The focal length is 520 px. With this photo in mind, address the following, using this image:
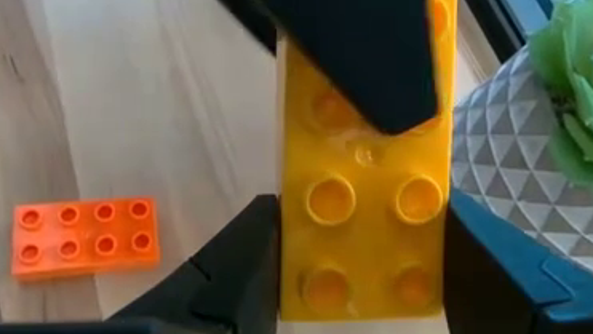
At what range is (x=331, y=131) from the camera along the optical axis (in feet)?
0.30

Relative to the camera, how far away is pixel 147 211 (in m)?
0.26

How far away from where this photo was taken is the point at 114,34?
316mm

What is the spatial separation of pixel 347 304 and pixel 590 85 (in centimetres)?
16.4

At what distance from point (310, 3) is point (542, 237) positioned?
0.683ft

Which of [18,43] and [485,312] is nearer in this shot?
[485,312]

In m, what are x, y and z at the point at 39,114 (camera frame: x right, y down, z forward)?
(-0.141, -0.029, 0.283)

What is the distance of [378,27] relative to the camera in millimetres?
76

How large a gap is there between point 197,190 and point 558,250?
185 mm

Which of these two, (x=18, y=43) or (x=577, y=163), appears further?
(x=18, y=43)

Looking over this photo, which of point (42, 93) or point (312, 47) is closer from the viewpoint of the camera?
point (312, 47)

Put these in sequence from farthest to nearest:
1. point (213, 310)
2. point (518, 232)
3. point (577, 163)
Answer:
point (577, 163) → point (518, 232) → point (213, 310)

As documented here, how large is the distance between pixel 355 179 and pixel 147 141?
22.5 centimetres

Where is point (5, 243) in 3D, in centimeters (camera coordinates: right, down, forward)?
(-14.1, 3.7, 25.4)

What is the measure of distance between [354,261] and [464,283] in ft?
0.06

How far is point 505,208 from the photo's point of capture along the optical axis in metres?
0.25

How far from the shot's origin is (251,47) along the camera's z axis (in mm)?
343

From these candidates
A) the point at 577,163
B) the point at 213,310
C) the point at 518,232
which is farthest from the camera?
the point at 577,163

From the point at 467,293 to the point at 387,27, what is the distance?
0.140 ft

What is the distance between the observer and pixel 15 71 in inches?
11.34

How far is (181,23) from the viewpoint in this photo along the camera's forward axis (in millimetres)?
334

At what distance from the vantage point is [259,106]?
1.074ft

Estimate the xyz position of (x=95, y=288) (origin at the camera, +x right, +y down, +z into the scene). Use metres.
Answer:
(-0.098, 0.059, 0.258)
